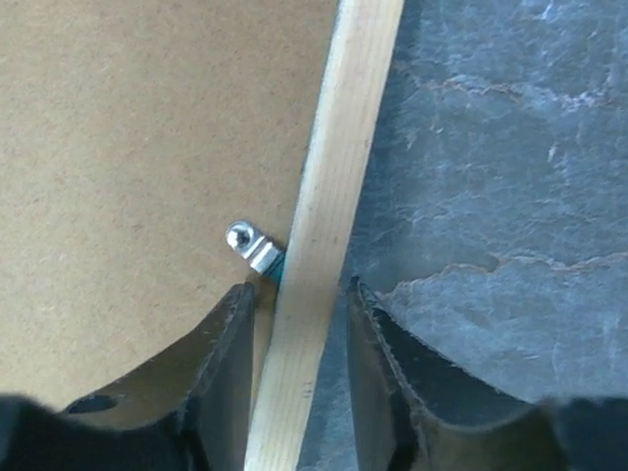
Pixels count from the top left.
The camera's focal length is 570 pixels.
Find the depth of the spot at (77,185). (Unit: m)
approximately 0.150 m
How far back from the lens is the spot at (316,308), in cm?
approximately 15.7 cm
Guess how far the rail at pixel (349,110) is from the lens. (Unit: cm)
approximately 14.5 cm
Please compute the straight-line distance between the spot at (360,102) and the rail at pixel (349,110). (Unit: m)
approximately 0.003 m
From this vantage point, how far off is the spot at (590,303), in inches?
approximately 6.6 in
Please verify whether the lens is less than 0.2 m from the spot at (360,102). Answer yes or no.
yes
